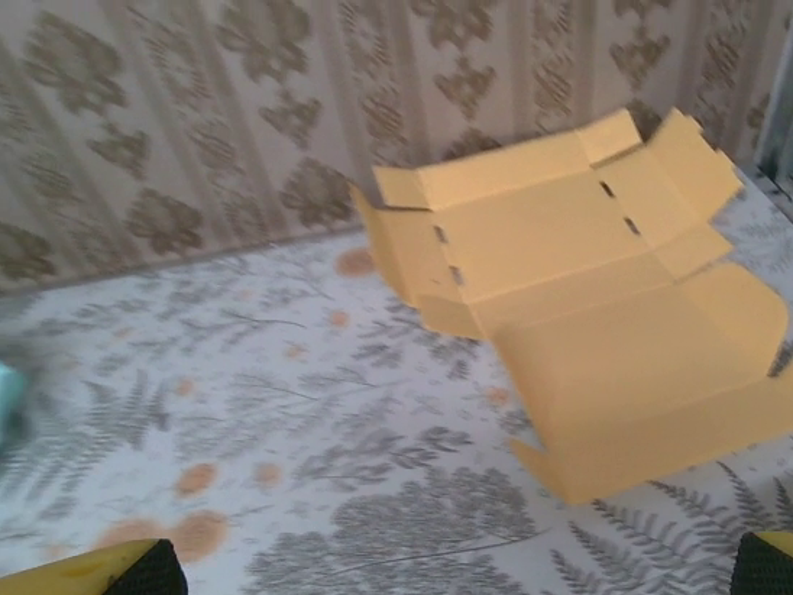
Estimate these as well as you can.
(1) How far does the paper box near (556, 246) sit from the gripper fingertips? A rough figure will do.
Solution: about 15 in
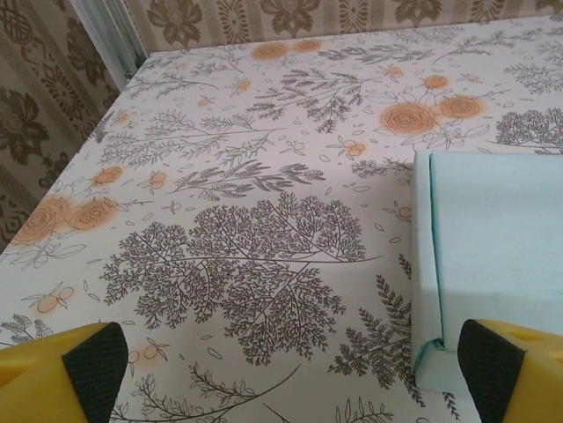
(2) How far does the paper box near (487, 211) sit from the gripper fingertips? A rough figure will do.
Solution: about 4 in
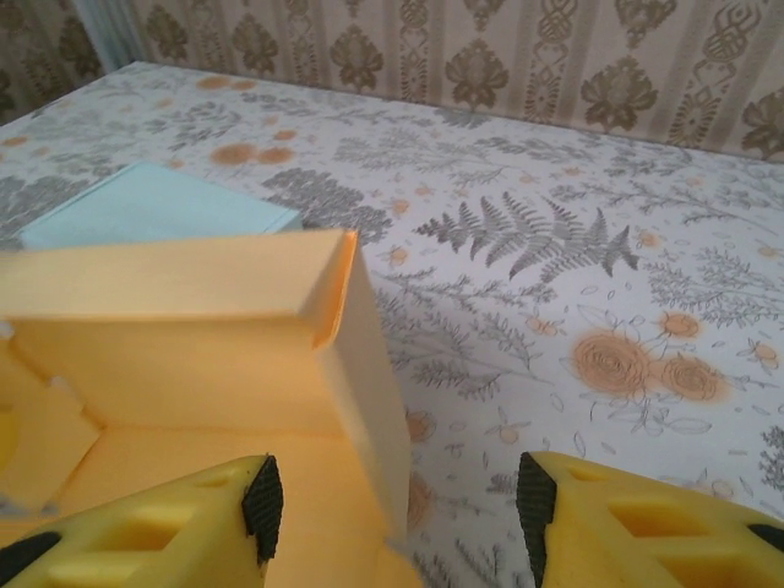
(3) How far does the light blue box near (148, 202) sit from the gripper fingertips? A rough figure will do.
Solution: about 12 in
